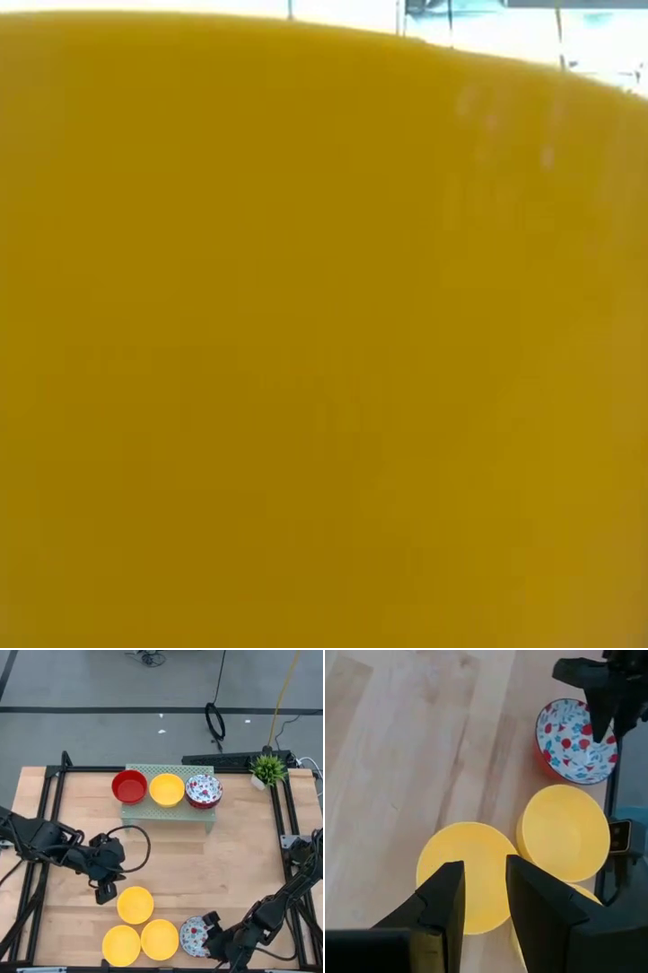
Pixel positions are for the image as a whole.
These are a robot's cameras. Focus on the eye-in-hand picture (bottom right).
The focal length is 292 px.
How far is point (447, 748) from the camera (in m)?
0.38
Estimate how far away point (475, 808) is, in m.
0.37
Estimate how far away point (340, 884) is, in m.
0.32
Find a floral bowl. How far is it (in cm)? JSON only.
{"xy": [574, 740], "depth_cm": 41.0}
